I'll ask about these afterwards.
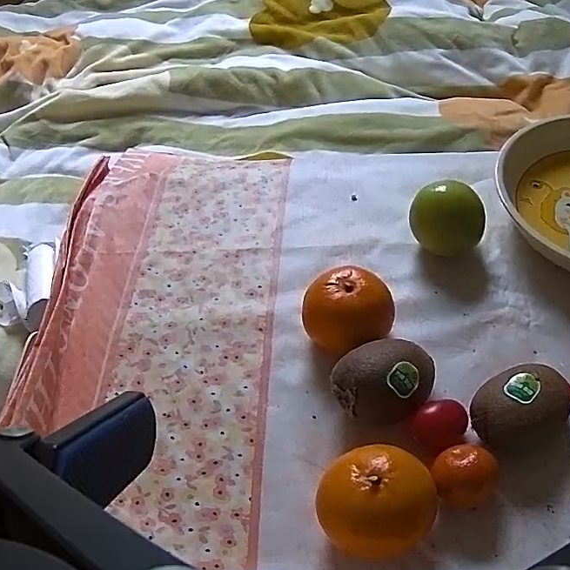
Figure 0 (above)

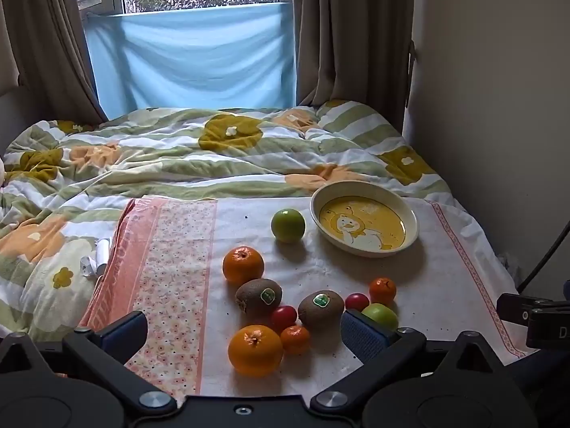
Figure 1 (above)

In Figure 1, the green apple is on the right.
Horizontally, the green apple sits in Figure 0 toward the right.
